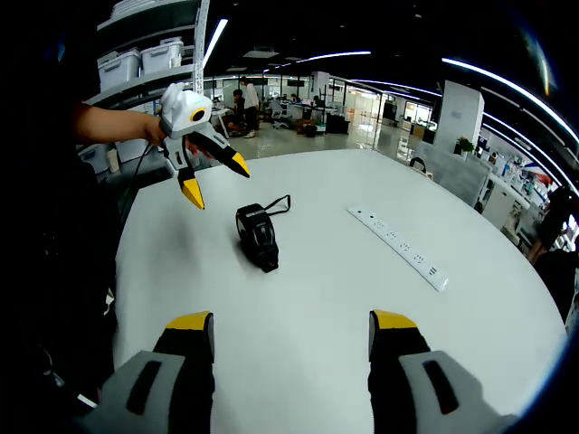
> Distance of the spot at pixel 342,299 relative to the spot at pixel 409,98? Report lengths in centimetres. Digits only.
658.2
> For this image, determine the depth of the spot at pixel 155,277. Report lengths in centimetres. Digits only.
26.8
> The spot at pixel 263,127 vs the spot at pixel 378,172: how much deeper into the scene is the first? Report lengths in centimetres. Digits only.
404.1
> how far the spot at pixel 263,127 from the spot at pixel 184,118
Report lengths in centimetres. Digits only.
520.3
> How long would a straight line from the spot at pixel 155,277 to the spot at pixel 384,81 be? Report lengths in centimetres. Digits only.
674.6
